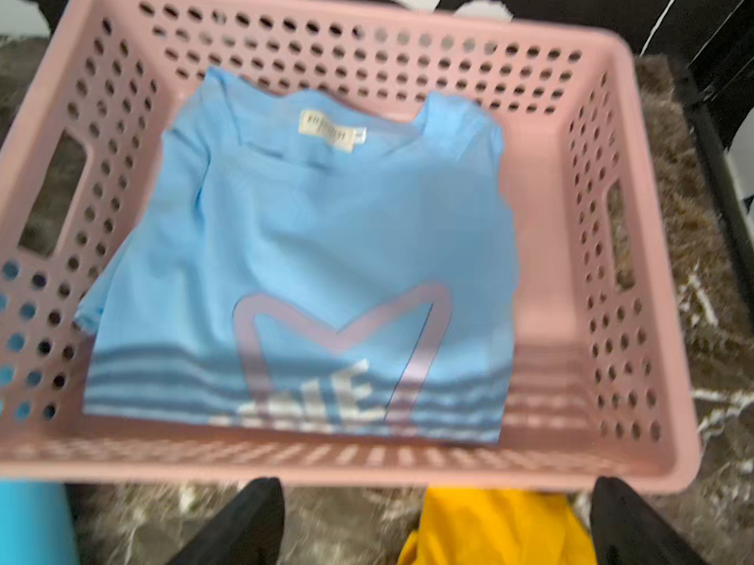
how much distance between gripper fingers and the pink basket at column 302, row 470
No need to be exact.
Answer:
4 inches
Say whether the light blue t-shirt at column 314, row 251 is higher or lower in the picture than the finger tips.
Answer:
higher
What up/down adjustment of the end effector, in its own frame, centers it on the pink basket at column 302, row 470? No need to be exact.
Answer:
down by 2 inches
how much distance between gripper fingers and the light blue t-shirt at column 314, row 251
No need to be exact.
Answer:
7 inches
